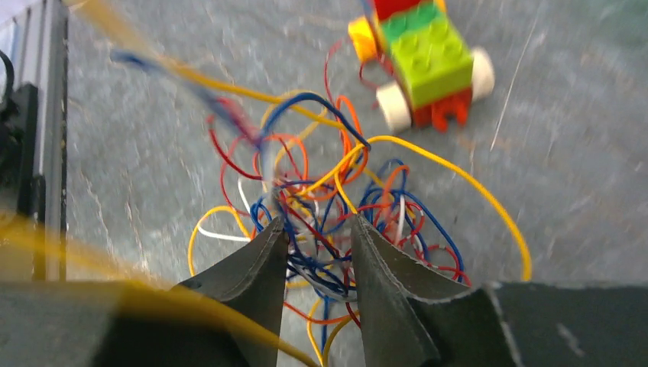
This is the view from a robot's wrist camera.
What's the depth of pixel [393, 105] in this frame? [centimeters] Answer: 19.0
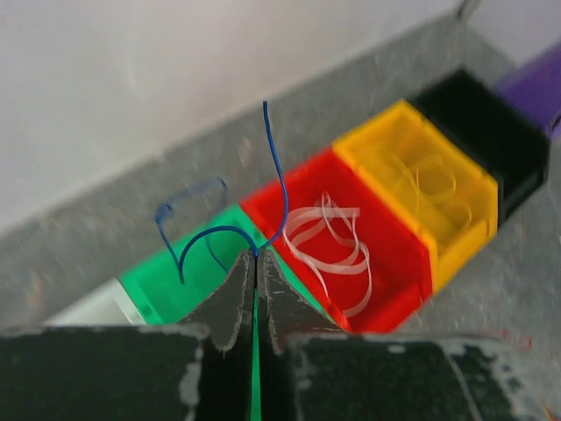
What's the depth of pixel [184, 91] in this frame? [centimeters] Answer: 40.6
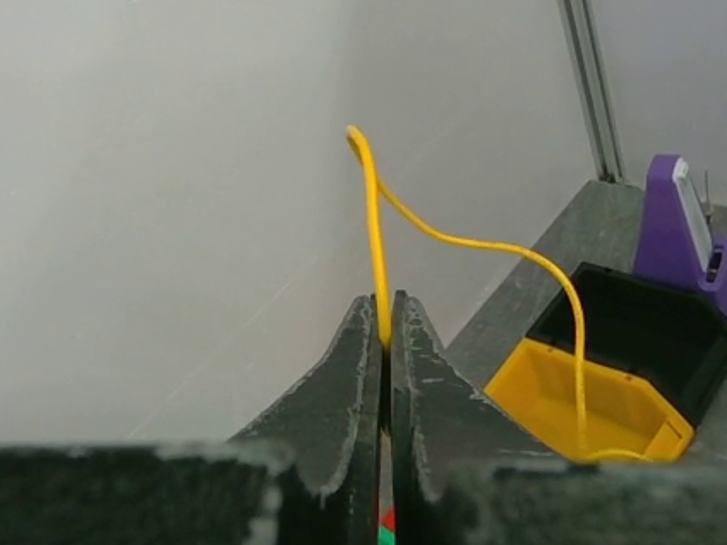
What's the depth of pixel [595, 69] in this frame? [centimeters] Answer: 95.4
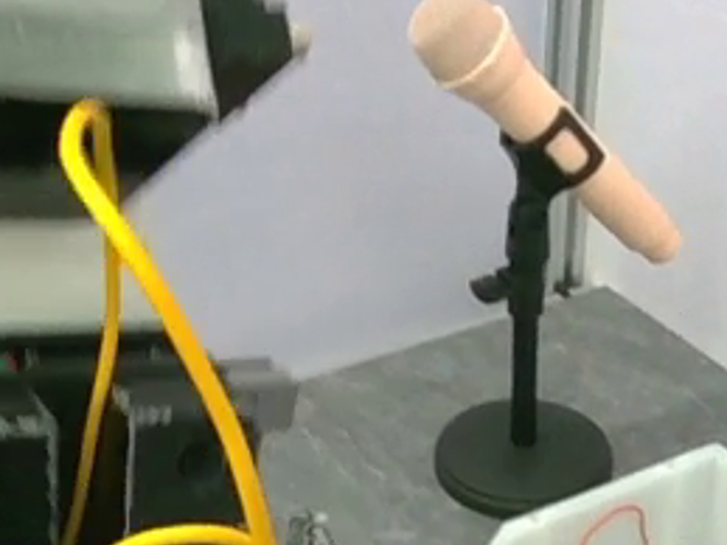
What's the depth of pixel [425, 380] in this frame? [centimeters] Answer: 89.0
